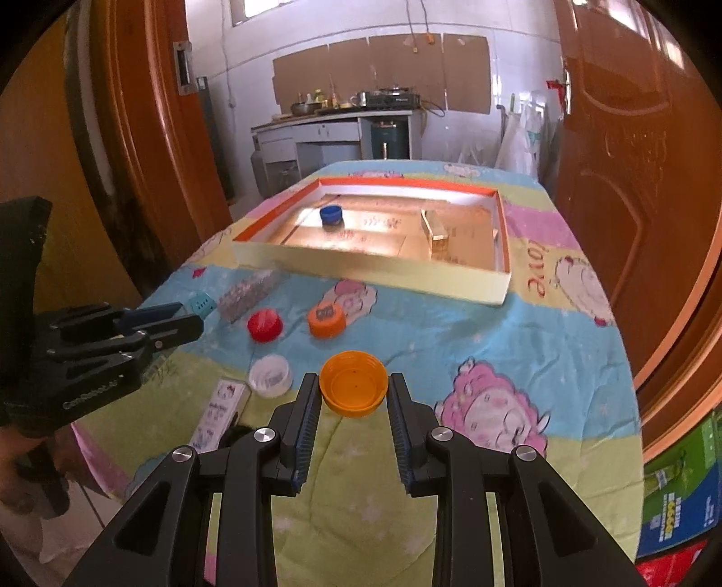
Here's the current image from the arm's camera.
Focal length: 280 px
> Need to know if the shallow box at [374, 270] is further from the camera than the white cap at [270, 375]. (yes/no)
yes
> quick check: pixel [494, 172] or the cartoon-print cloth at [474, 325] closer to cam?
cartoon-print cloth at [474, 325]
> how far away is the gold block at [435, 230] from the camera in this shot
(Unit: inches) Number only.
11.3
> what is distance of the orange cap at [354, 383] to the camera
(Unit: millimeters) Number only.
116
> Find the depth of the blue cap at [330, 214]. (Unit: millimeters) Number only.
347
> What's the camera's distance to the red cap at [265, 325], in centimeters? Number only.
22.2
